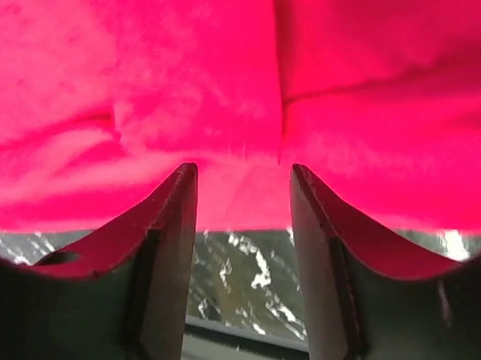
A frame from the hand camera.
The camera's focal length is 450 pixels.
**What's the distance from the claw tips to the magenta cloth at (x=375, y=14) (cm)? A rough figure will do. Leave out the unit.**
7

